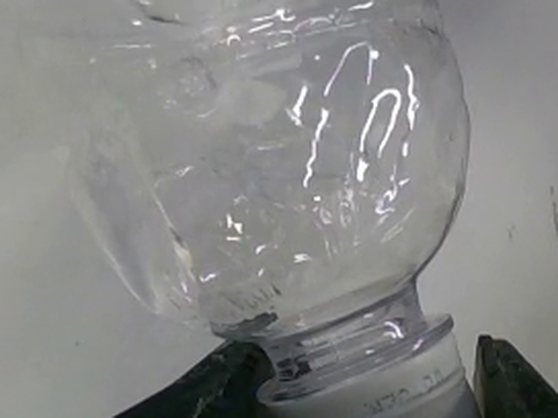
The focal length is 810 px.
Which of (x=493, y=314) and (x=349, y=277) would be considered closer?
(x=349, y=277)

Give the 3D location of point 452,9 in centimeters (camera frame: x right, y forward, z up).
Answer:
(11.4, 52.5, 13.1)

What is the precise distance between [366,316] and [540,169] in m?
0.437

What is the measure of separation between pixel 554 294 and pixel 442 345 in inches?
16.29

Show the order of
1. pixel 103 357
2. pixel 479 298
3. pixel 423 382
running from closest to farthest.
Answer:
pixel 423 382 → pixel 103 357 → pixel 479 298

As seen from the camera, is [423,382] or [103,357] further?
[103,357]

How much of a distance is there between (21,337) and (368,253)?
26.4 cm

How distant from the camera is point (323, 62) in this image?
0.127m

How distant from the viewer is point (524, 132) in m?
0.528

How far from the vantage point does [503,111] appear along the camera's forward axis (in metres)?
0.524

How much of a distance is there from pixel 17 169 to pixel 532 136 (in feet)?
1.068

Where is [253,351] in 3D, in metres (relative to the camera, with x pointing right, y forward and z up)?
(-0.004, 0.130, -0.023)

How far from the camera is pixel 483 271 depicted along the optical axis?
1.571ft

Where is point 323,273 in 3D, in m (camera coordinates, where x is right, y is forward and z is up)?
(0.007, 0.125, -0.010)

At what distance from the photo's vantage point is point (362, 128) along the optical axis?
0.126 metres

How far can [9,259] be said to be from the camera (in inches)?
14.21

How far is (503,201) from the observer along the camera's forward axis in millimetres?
502

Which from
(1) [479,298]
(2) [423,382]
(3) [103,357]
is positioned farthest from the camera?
(1) [479,298]

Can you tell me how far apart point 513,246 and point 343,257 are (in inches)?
15.64

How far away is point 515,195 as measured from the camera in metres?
0.509

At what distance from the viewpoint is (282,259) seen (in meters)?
0.127
